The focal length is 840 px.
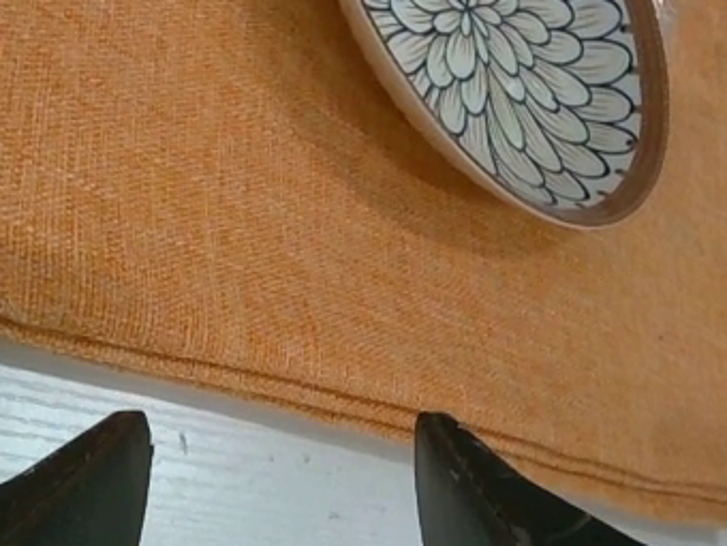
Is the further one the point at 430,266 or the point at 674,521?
the point at 674,521

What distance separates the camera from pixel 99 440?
0.122 metres

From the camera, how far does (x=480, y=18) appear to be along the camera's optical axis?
1.160 feet

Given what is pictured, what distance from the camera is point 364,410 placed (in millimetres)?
248

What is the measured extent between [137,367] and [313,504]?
7.5cm

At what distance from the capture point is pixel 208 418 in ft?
0.765

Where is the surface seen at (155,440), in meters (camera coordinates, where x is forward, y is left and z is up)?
(0.220, 0.056, -0.045)

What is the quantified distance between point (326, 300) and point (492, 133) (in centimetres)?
12.3

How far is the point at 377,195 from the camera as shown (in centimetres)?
29.2

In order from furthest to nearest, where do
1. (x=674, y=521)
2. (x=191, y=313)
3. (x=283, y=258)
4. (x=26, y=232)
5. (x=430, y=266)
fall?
(x=674, y=521)
(x=430, y=266)
(x=283, y=258)
(x=191, y=313)
(x=26, y=232)

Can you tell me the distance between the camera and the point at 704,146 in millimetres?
473

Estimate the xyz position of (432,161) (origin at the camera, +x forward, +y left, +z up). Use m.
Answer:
(0.314, -0.025, 0.040)

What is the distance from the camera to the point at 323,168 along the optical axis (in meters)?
0.279

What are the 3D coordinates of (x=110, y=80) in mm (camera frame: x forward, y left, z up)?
(228, 69, 52)

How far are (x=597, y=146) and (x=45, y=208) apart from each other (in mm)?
249

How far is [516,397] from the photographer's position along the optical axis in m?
0.295

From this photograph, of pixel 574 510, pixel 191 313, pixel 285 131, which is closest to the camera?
pixel 574 510

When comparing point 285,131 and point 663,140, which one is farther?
point 663,140

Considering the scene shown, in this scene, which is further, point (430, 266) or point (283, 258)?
point (430, 266)

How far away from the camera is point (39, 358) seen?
0.205 m

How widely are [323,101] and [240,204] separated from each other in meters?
0.059

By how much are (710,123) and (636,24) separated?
0.115 metres

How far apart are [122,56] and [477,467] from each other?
6.69 inches
